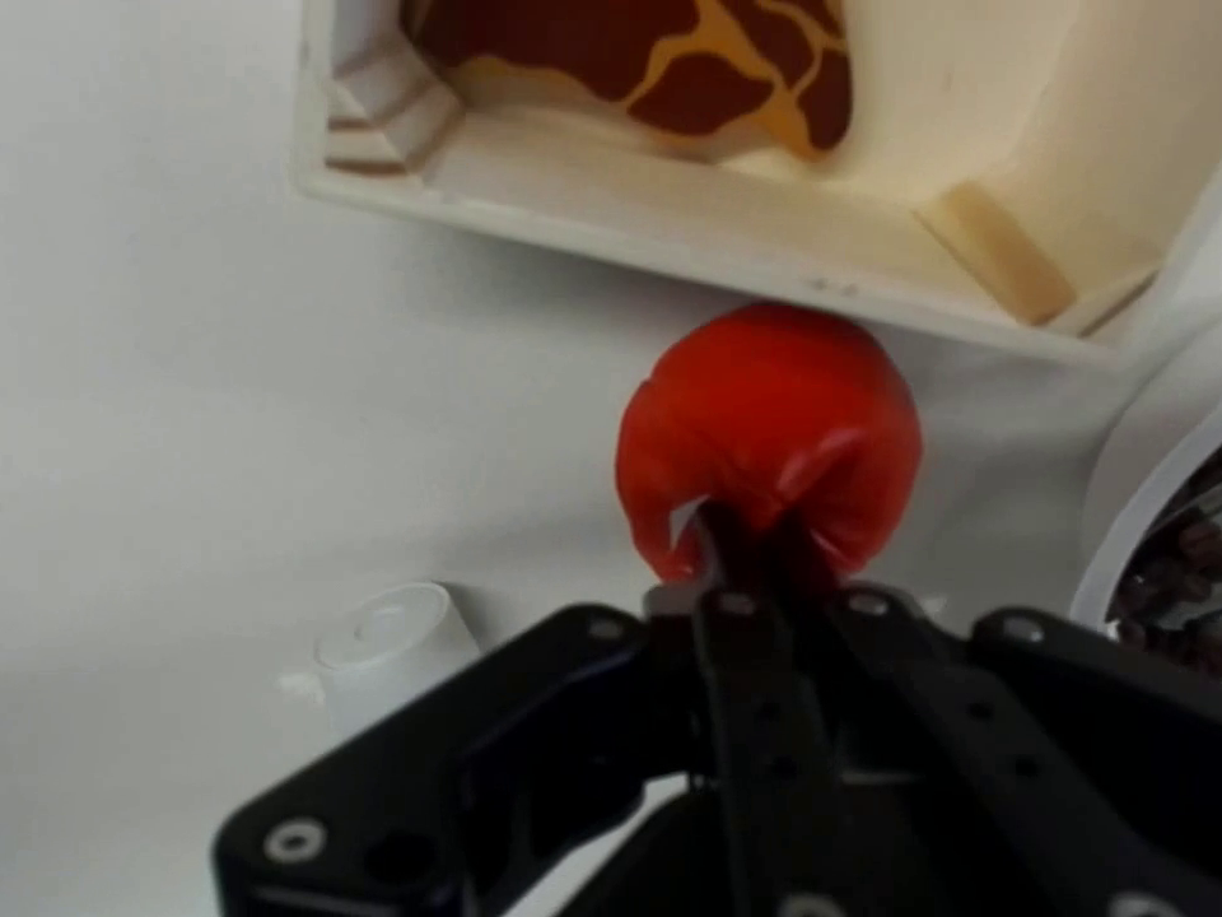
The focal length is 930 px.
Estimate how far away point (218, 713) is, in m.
0.276
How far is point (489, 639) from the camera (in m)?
0.260
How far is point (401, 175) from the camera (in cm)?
13.3
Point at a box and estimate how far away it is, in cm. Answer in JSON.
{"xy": [989, 218], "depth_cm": 17.6}
